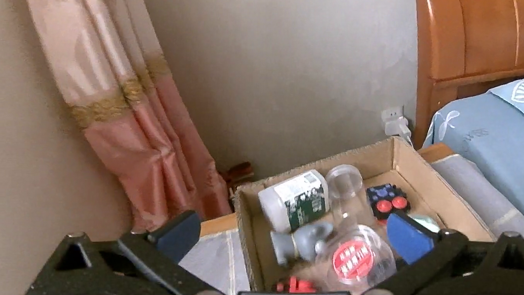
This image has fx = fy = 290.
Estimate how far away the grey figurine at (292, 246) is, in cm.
32.8
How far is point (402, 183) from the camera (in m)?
0.41
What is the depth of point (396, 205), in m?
0.35
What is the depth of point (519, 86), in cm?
64.1
